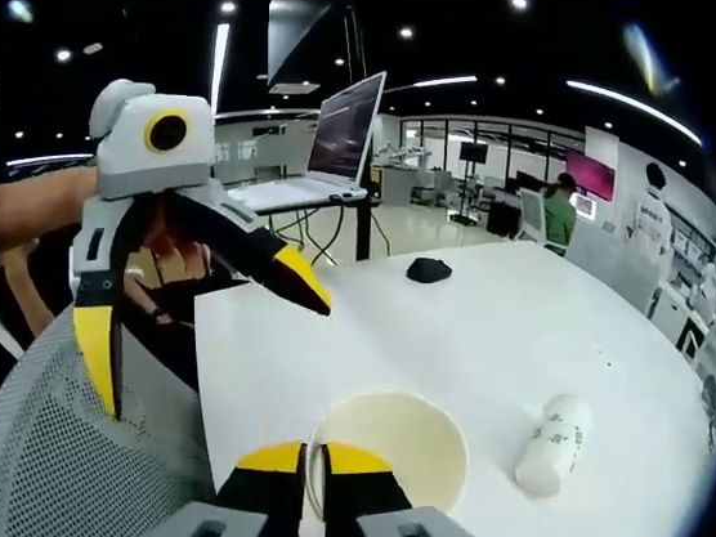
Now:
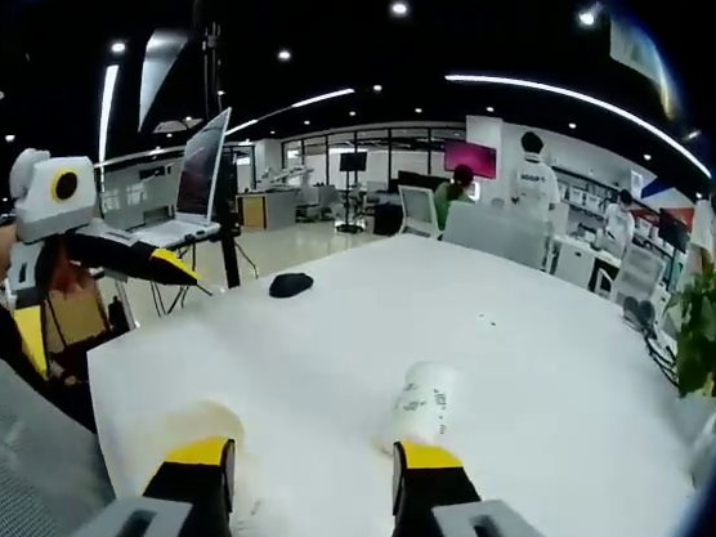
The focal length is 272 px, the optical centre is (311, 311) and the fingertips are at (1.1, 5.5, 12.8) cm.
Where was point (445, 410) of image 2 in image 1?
[579, 449]
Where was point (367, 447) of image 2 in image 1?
[501, 472]
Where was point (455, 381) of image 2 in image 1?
[589, 422]
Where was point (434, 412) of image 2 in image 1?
[571, 450]
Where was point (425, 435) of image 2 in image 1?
[560, 471]
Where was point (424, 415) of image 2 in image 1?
[564, 450]
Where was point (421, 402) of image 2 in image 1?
[564, 437]
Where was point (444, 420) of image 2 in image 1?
[576, 459]
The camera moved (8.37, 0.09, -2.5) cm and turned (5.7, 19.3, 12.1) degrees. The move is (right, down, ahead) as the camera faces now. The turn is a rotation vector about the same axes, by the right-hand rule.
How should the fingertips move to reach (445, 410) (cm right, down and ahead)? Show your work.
In image 1: (579, 449)
Lens distortion: too large to triangulate
Depth ≈ 21.2 cm
Right of the camera ≈ 12.1 cm
Down from the camera ≈ 8.9 cm
From the fingertips = (right, down, depth) − fingertips = (12.1, 8.9, 21.2) − (1.1, 5.5, 12.8) = (11.0, 3.4, 8.4) cm
Would closing now pinch that exact spot? no
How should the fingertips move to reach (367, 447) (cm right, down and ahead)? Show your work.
In image 1: (501, 472)
Lens distortion: too large to triangulate
Depth ≈ 24.5 cm
Right of the camera ≈ 5.7 cm
Down from the camera ≈ 13.7 cm
From the fingertips = (right, down, depth) − fingertips = (5.7, 13.7, 24.5) − (1.1, 5.5, 12.8) = (4.6, 8.2, 11.7) cm
Would closing now pinch that exact spot? no
